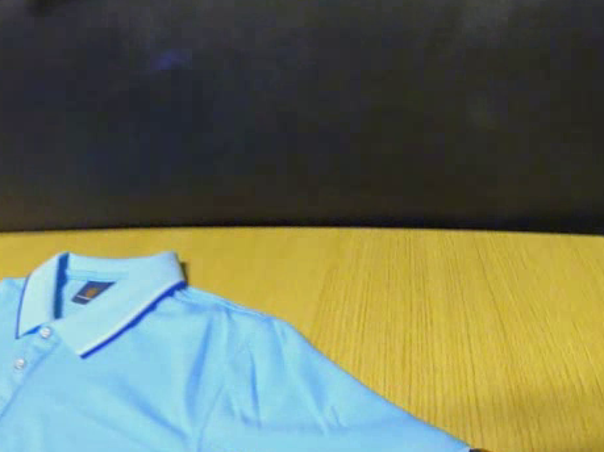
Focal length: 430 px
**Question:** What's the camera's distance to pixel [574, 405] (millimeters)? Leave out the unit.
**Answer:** 168

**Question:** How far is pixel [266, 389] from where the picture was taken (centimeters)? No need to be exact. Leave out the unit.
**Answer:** 22

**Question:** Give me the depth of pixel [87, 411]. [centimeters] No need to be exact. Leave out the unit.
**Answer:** 22

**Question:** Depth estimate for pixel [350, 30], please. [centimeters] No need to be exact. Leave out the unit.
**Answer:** 29

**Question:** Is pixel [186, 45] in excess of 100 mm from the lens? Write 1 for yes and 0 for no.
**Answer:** 1

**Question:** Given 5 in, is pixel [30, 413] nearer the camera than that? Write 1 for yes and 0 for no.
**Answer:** 0

